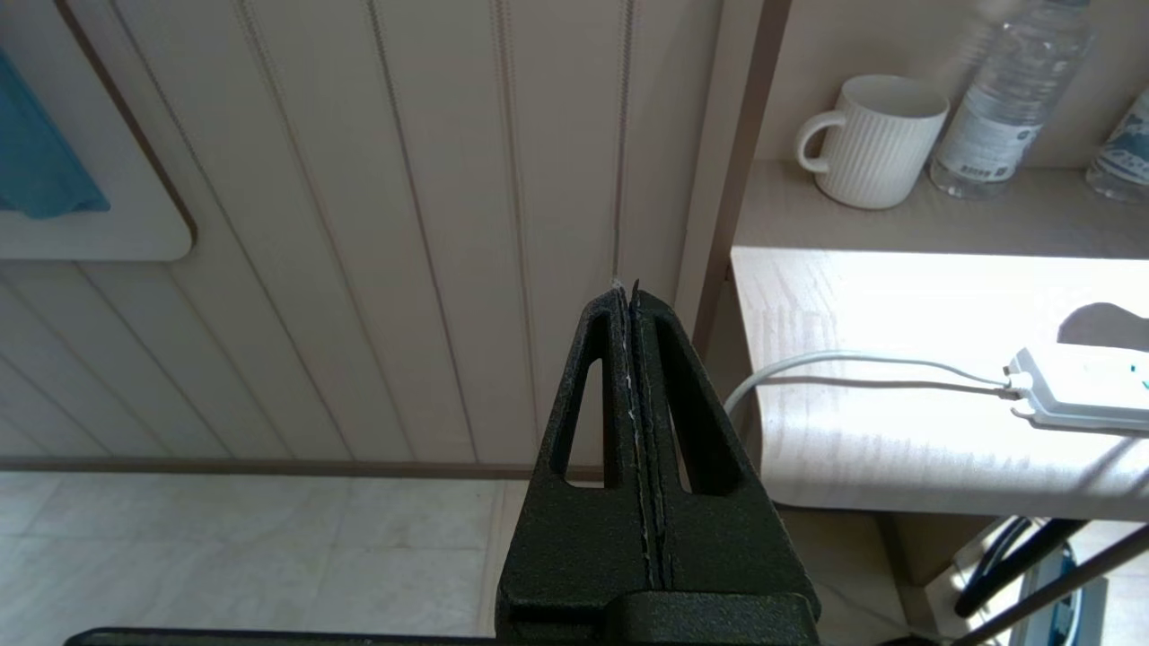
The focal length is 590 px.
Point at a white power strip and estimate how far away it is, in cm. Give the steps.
Pixel: (1079, 384)
Opposite edges: (1075, 428), (1084, 346)
Apparent span = √((1084 - 1075)² + (428 - 346)²) = 82 px
Real span ≈ 5.6 cm
Depth = focal length · real span / apparent span = 590 · 5.6 / 82 = 40.3 cm
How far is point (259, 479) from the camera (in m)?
1.087
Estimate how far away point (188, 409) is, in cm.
96.1
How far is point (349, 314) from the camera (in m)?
0.799
